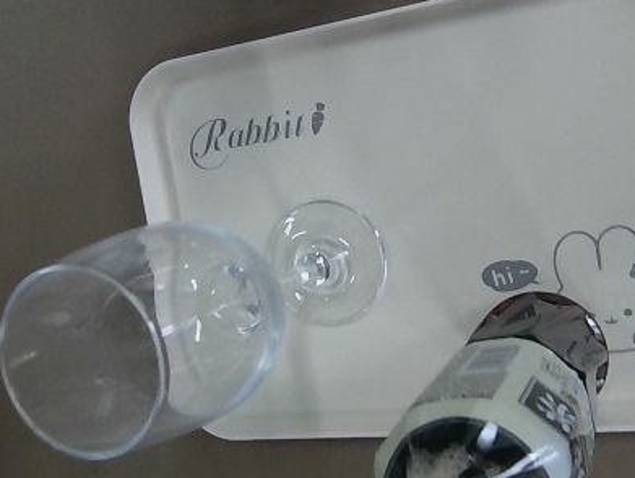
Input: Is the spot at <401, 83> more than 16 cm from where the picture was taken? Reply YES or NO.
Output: YES.
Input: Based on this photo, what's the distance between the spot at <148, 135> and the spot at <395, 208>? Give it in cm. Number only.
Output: 14.8
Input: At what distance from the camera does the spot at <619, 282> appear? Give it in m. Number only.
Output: 0.342
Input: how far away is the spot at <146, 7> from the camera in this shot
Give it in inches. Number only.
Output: 16.6
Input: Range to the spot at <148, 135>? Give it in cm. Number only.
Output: 42.8
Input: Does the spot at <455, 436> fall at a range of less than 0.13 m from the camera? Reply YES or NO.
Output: NO.
